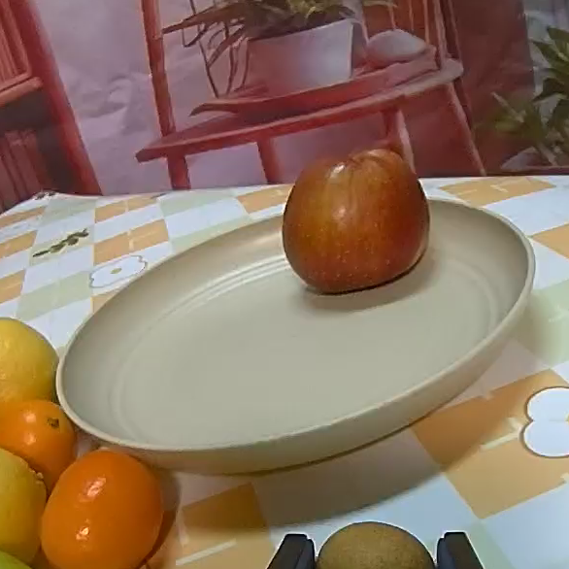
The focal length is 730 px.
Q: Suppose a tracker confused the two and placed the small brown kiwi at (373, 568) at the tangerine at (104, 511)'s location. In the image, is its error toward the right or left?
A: left
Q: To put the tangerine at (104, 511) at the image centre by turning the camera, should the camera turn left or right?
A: left
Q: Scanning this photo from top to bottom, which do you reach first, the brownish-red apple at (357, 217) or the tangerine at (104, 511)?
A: the brownish-red apple
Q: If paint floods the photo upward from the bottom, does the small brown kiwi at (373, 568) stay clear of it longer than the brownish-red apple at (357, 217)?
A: no
